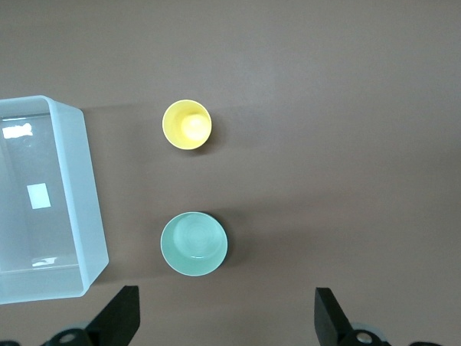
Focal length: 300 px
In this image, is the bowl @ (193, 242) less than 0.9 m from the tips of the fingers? Yes
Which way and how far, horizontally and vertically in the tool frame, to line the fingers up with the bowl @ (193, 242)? 0.096 m to the left / 0.095 m down
